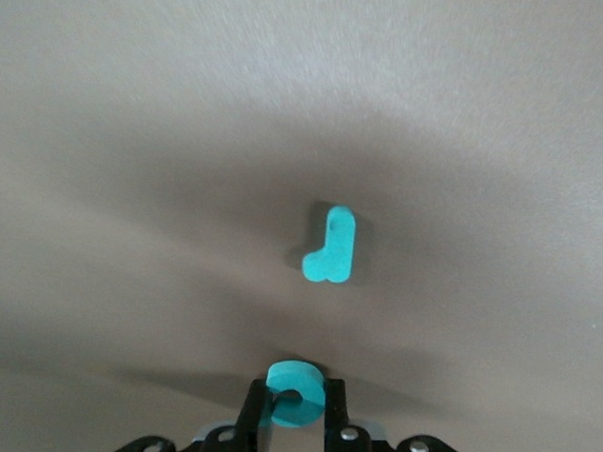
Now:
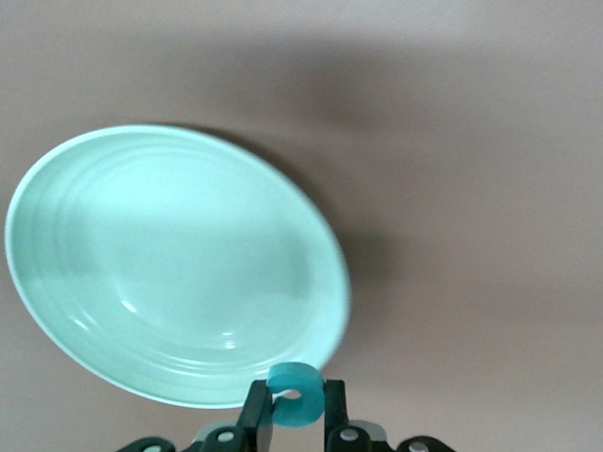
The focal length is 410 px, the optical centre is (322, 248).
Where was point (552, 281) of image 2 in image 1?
[27, 355]
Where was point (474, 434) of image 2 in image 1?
out of view
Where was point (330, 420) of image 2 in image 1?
on the gripper
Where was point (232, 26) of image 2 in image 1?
out of view
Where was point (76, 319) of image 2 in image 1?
out of view
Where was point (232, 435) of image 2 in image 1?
on the gripper
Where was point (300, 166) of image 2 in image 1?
out of view
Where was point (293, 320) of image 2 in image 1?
out of view
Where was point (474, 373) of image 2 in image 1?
out of view
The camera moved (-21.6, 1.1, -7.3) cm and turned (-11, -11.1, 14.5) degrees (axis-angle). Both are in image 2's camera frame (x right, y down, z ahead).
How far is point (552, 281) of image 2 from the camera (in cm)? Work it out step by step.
Match in image 1: (27, 355)
Lens distortion: small
With the camera's turn undone = (27, 355) rotated by (11, 11.1, -14.5) degrees = (163, 319)
Parallax in x = 163 − 552 = -389 px
Pixels from centre = 163 − 322 = -159 px
Depth = (focal length × move right − pixels from centre × move ahead) / parallax = (410 × (-21.6) − (-159) × (-7.3)) / (-389) = (-8856 − 1160.7) / (-389) = -10016.7 / (-389) = 25.7 cm
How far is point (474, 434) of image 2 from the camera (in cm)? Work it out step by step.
Match in image 1: out of view, so can't triangulate
Estimated depth ≈ 32.9 cm
